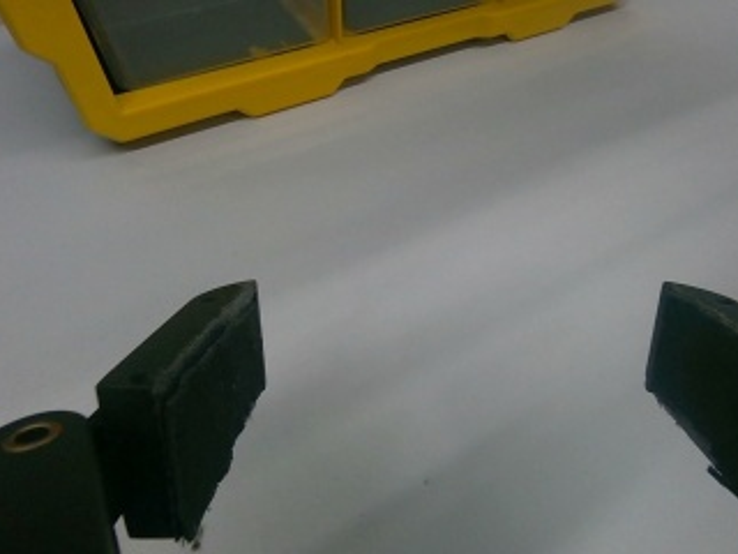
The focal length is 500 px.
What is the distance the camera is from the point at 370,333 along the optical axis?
0.210 metres

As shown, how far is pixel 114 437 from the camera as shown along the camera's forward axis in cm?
6.7

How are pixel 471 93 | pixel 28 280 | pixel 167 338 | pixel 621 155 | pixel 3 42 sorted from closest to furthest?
1. pixel 167 338
2. pixel 28 280
3. pixel 621 155
4. pixel 471 93
5. pixel 3 42

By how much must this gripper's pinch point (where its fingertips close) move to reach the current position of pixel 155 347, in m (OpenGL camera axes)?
(-0.050, -0.003, 0.037)

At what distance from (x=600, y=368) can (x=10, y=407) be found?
227 mm

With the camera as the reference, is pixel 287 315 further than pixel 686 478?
Yes

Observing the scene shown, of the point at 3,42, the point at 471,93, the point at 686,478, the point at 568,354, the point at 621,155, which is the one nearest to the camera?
the point at 686,478

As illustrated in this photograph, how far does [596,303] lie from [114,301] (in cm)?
20.9

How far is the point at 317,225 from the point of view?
0.245 metres

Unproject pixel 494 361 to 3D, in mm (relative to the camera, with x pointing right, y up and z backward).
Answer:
(51, -34, -200)

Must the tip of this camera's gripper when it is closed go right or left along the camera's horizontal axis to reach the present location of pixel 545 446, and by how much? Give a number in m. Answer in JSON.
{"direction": "right", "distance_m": 0.045}

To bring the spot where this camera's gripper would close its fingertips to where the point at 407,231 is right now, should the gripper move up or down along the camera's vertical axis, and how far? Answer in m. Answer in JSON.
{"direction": "up", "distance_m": 0.029}

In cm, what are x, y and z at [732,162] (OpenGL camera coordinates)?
(21.0, 6.6, -27.1)

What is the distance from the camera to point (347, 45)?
290 mm

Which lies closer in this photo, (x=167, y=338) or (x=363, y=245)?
(x=167, y=338)

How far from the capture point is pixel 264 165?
0.887 feet

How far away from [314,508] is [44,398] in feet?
0.364

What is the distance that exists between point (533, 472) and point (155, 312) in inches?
6.44

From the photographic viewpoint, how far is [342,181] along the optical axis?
0.263m

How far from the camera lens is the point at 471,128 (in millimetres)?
288

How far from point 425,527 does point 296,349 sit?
83 millimetres

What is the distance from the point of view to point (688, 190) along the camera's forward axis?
25.7 centimetres

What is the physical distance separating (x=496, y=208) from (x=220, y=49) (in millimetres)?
167

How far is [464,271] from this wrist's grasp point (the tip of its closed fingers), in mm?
118

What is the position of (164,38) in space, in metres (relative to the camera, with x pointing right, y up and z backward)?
(-0.099, 0.117, -0.253)

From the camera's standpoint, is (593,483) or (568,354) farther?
(568,354)

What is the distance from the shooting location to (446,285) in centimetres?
22.3
